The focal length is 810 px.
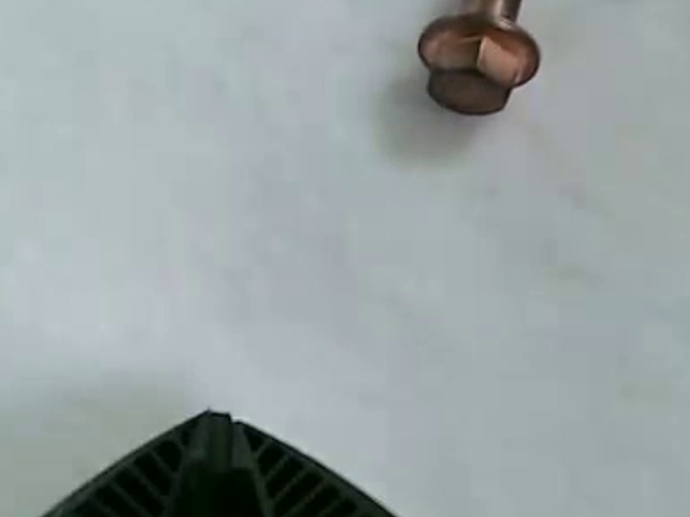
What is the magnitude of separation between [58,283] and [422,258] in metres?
0.070

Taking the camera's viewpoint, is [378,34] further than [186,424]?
Yes

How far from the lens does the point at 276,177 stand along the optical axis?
0.157m

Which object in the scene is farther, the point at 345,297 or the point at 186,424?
the point at 345,297

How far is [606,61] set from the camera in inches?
6.42

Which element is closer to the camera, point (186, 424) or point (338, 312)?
point (186, 424)

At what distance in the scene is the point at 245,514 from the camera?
109mm

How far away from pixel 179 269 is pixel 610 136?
8.5 cm

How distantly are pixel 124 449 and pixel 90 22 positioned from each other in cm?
8.6

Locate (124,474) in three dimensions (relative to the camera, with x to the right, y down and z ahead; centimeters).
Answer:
(-3.1, 3.0, 10.9)

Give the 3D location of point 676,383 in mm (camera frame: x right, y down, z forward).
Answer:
(59, 22, 148)

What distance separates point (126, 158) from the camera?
0.157m

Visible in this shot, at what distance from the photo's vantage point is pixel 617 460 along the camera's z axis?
145 millimetres

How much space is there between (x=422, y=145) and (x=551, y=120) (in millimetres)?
25

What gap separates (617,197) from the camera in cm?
15.7

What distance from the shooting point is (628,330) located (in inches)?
5.93

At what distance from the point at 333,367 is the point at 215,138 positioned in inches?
1.99

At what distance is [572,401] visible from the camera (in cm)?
14.7

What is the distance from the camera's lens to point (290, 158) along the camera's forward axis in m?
0.158

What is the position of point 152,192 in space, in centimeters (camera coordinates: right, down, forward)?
(-3.7, -1.3, 15.6)

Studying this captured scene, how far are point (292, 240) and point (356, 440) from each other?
0.040 metres
